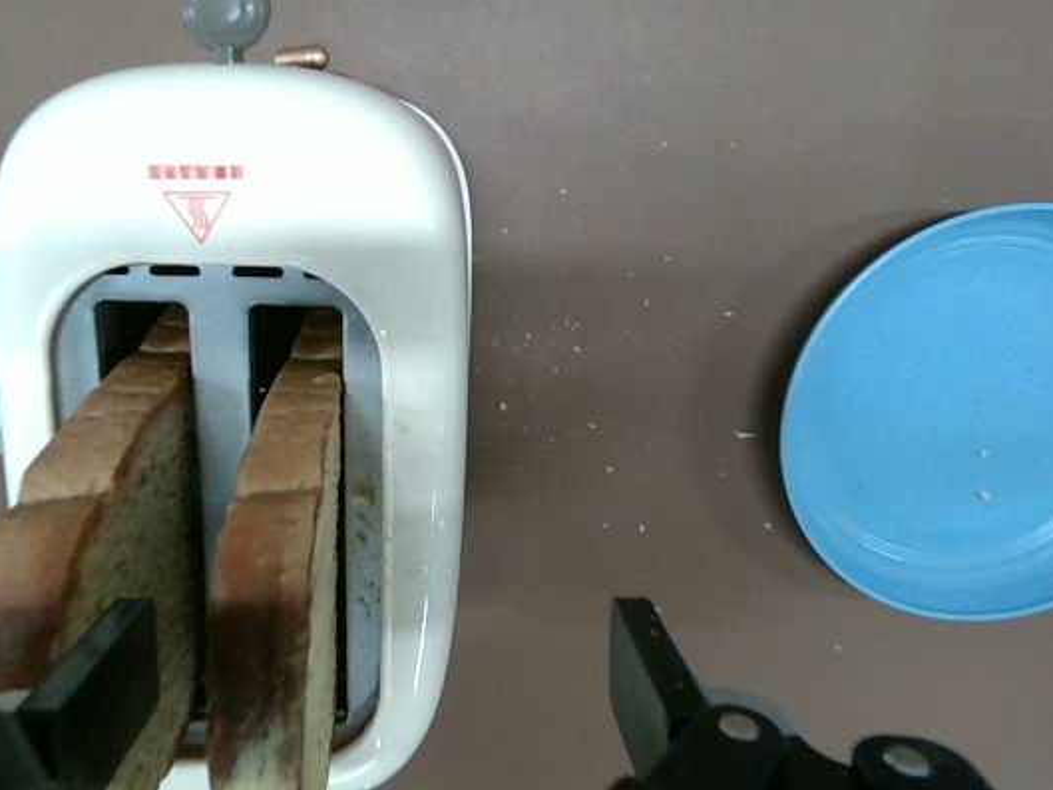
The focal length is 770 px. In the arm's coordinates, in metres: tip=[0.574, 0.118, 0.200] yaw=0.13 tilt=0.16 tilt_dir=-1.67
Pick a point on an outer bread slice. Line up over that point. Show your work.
Outer bread slice: pixel (92, 512)
Where the gripper would land: (403, 507)
Error right in the picture ≈ -0.060 m
Error up in the picture ≈ 0.025 m
Picture right, in the arm's axes = (cos(yaw), sin(yaw)) = (cos(0.13), sin(0.13)) = (0.992, 0.130)
Picture up, in the arm's axes = (-sin(yaw), cos(yaw)) = (-0.130, 0.992)
Move = error right × picture right + error up × picture up = -0.060 × (0.992, 0.130) + 0.025 × (-0.130, 0.992) = (-0.063, 0.017) m
Target = tip + move = (0.574, 0.118) + (-0.063, 0.017) = (0.511, 0.135) m
Length of the move = √((-0.063)² + 0.017²) = 0.065 m
Lined up already (within 0.02 m)? 0.065 ≥ 0.02, so no
